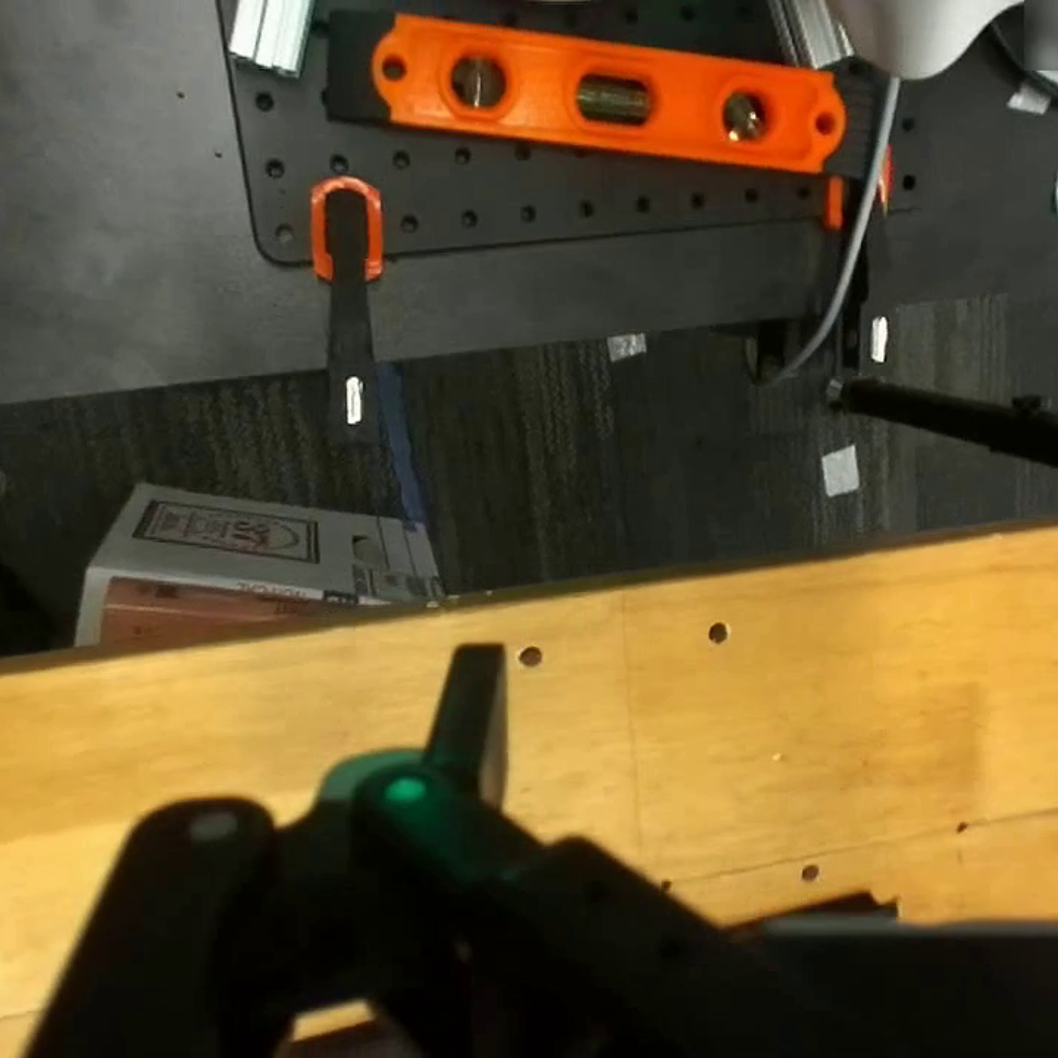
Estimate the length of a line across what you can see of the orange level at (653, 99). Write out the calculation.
True size ≈ 21.9 cm
Endpoints: (330, 62), (845, 122)
Apparent size = sqrt((845 - 330)^2 + (122 - 62)^2) = 518 px
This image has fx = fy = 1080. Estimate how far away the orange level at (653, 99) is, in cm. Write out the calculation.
Distance = focal length * true size / apparent size = 1080 * 21.9 / 518 = 45.7 cm
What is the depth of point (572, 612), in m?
0.436
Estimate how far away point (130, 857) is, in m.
0.101
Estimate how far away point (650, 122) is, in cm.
45.5
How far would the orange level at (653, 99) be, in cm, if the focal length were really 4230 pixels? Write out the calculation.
Distance = focal length * true size / apparent size = 4230 * 21.9 / 518 = 178.8 cm
